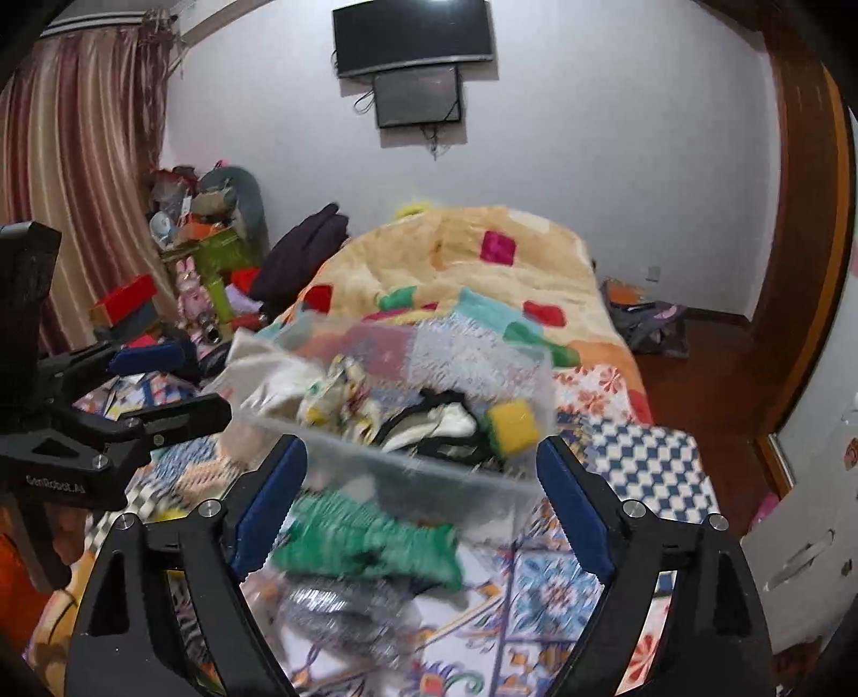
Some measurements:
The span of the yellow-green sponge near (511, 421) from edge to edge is 1.1 in.
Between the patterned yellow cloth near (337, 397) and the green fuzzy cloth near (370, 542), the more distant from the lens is the patterned yellow cloth.
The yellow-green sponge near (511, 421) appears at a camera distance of 7.8 in.
